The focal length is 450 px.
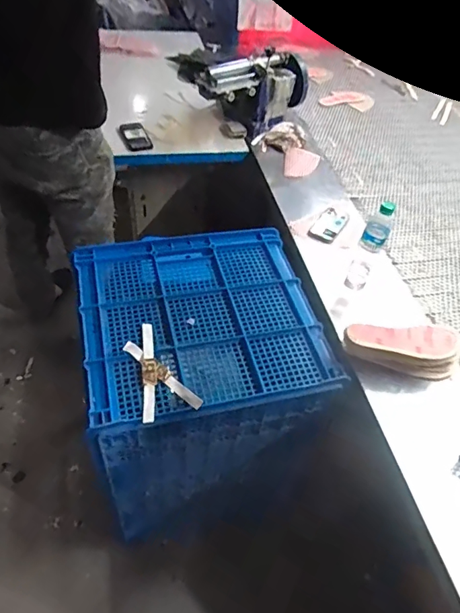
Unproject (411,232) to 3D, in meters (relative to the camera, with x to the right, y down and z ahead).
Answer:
(0.560, -0.227, 1.399)

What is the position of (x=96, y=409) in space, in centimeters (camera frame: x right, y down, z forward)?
(-25.8, 19.9, 87.6)

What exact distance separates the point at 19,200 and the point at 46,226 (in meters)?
0.144

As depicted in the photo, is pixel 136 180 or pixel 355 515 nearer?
pixel 355 515

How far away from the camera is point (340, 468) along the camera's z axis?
1.304 m

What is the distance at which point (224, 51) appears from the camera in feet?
7.537

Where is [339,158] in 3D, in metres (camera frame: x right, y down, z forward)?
(0.400, -0.541, 1.664)

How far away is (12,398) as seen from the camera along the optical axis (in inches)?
67.71

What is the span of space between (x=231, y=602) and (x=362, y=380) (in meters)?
0.768

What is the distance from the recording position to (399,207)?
1470mm

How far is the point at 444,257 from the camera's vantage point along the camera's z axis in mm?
1337

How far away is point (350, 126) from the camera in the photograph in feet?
6.106

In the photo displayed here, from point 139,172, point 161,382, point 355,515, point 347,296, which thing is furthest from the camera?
point 139,172

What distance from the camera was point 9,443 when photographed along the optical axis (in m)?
1.612

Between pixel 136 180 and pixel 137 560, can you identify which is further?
pixel 136 180

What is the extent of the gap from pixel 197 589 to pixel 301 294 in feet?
2.888

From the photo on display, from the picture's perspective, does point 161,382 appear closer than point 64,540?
Yes

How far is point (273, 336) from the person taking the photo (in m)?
1.033

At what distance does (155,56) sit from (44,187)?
103.6 cm

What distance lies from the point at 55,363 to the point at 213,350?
104.5 cm

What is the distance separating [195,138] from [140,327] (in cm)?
102.8

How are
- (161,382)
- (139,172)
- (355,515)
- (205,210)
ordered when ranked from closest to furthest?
(161,382), (355,515), (139,172), (205,210)

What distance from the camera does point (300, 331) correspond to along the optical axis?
104.6cm
